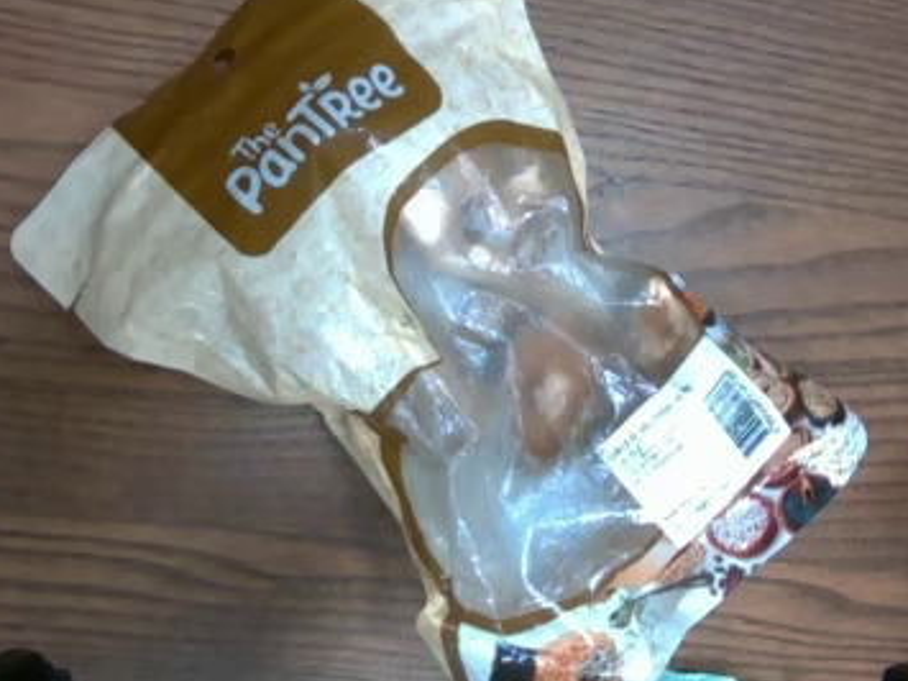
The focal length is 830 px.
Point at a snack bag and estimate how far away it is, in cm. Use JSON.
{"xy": [310, 239], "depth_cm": 20.0}
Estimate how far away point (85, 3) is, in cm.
23.3
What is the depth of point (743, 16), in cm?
26.6
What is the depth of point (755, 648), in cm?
28.4
